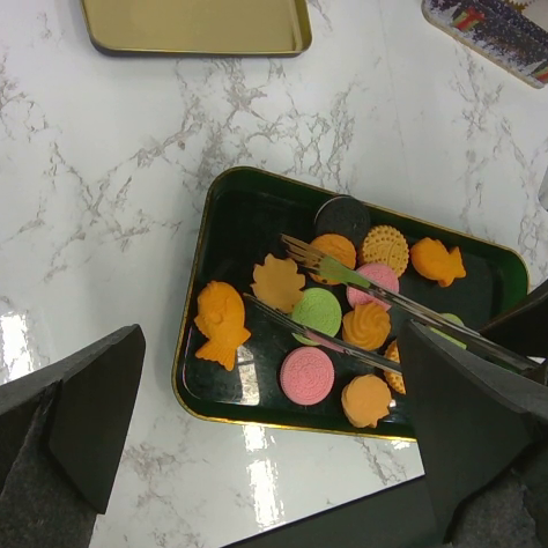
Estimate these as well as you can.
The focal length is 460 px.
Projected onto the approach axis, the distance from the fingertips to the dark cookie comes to 0.179 m.
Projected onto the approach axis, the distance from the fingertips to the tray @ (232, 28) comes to 0.299 m.
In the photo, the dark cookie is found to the right of the gripper.
